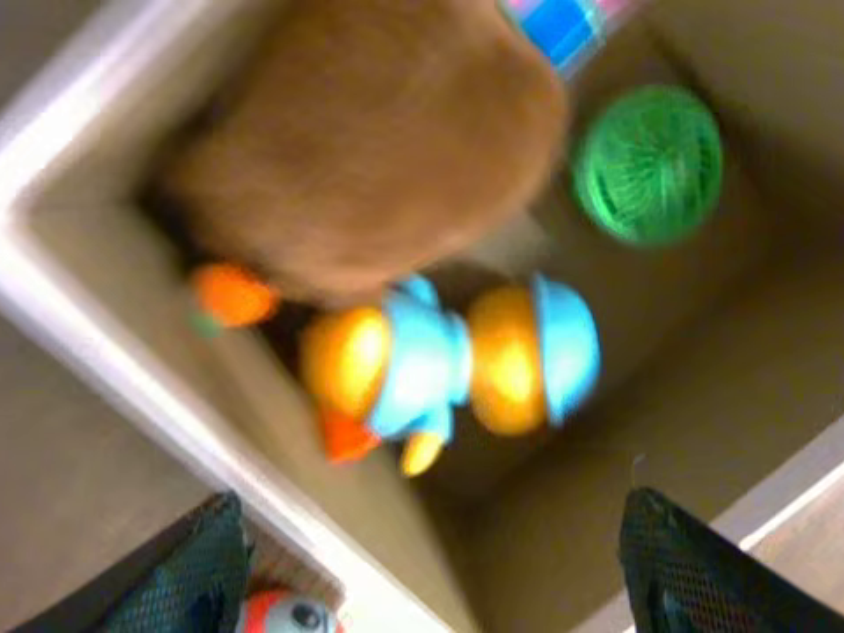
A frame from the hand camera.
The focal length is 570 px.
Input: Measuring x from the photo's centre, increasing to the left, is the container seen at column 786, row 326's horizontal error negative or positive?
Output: Negative.
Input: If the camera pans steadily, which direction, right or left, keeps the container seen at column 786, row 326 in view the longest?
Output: Right.
